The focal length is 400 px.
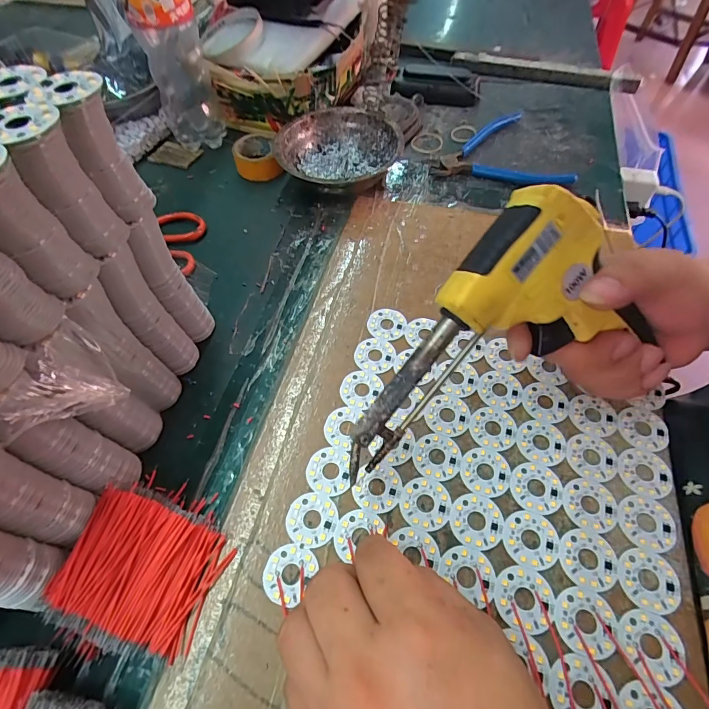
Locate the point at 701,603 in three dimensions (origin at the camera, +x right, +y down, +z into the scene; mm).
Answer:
(176, 126, 205)

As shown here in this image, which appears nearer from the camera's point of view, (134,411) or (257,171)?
(134,411)

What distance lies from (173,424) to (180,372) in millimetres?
41

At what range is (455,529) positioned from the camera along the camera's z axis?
0.772ft

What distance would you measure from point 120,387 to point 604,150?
20.76 inches

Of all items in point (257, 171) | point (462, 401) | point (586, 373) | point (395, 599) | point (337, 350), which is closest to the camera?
point (395, 599)

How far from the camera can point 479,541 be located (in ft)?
0.758

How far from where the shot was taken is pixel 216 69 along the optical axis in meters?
0.441

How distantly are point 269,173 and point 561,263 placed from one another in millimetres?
327

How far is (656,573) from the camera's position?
219 mm

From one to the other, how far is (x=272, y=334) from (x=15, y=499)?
184 mm

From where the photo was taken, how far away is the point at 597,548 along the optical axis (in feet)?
0.744

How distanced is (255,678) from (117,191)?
10.55 inches

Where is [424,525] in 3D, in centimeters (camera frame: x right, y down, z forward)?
(4.1, 10.0, 23.7)

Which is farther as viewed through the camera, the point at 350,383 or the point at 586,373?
the point at 350,383

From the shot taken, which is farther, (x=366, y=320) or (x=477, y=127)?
(x=477, y=127)

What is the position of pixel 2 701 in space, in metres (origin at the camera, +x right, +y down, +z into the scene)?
(-0.159, 0.156, 0.182)

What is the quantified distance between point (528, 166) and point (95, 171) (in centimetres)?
41.2

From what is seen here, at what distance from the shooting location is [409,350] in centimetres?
30.6

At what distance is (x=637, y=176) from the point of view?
1.646 ft

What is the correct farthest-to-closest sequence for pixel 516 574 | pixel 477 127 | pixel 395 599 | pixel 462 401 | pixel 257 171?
1. pixel 477 127
2. pixel 257 171
3. pixel 462 401
4. pixel 516 574
5. pixel 395 599

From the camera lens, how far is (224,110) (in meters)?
0.481

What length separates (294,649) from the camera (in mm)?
163
